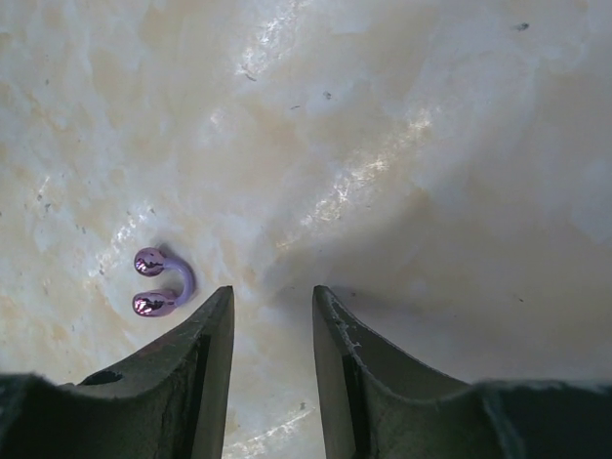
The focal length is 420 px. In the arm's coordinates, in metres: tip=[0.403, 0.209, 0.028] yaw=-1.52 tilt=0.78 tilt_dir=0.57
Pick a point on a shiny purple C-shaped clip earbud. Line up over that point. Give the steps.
Shiny purple C-shaped clip earbud: at (183, 276)
Where the gripper would land: (287, 286)
Offset right in the picture ≈ -0.049 m
Offset up in the picture ≈ -0.003 m
Picture right, in the arm's axes = (cos(yaw), sin(yaw)) = (cos(-1.52), sin(-1.52)) = (0.051, -0.999)
Picture up, in the arm's axes = (-sin(yaw), cos(yaw)) = (0.999, 0.051)
Move = offset right * picture right + offset up * picture up = -0.049 * (0.051, -0.999) + (-0.003) * (0.999, 0.051) = (-0.005, 0.049) m
Target = tip + move = (0.403, 0.209) + (-0.005, 0.049) = (0.398, 0.258) m
Distance to move = sqrt((-0.005)^2 + 0.049^2) = 0.049 m
Lined up to begin with (within 0.02 m)? 0.049 >= 0.02, so no
